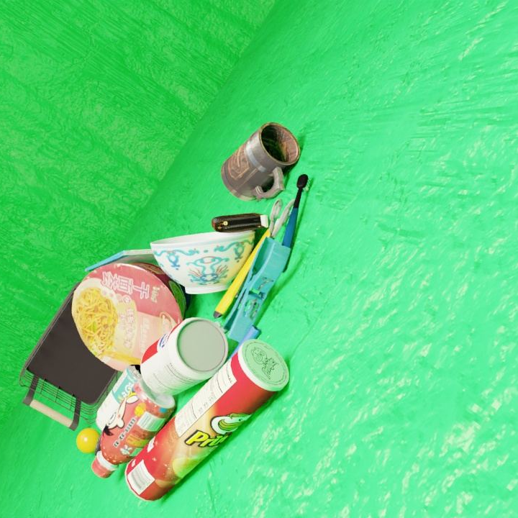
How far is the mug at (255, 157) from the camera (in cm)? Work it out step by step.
Edge pixels: (233, 195), (293, 135)
Actual size parallel to the image plane ≈ 13.0 cm
Size in the image = √((293 - 233)² + (195 - 135)²) = 85 px
Focal length ≈ 660 px
Depth = focal length · actual size / size in the image = 660 · 13.0 / 85 = 100.9 cm
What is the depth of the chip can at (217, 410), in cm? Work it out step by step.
Edge pixels: (276, 351), (133, 494)
Actual size parallel to the image plane ≈ 19.5 cm
Size in the image = √((276 - 133)² + (494 - 351)²) = 202 px
Depth = focal length · actual size / size in the image = 660 · 19.5 / 202 = 63.7 cm
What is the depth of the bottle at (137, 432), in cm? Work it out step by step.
Edge pixels: (158, 394), (95, 475)
Actual size parallel to the image plane ≈ 13.1 cm
Size in the image = √((158 - 95)² + (475 - 394)²) = 103 px
Depth = focal length · actual size / size in the image = 660 · 13.1 / 103 = 83.9 cm
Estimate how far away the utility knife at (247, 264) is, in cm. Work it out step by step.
Edge pixels: (277, 221), (216, 317)
Actual size parallel to the image plane ≈ 15.0 cm
Size in the image = √((277 - 216)² + (317 - 221)²) = 114 px
Depth = focal length · actual size / size in the image = 660 · 15.0 / 114 = 86.8 cm
